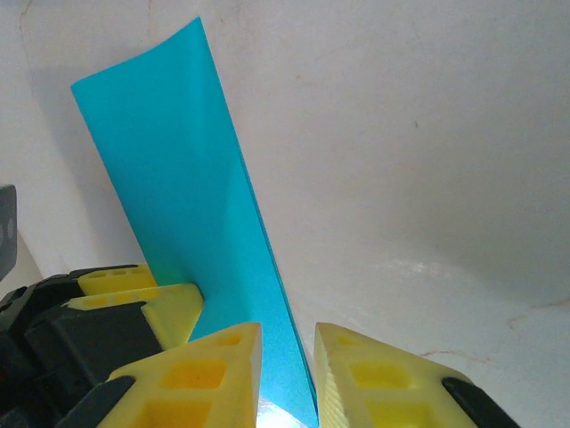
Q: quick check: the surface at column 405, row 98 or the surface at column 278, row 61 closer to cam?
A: the surface at column 405, row 98
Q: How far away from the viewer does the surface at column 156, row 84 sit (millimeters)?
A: about 155 millimeters
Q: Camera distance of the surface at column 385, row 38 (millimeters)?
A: about 86 millimeters
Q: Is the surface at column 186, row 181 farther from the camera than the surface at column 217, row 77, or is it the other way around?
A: the surface at column 186, row 181
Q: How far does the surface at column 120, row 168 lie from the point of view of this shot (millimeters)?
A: about 201 millimeters
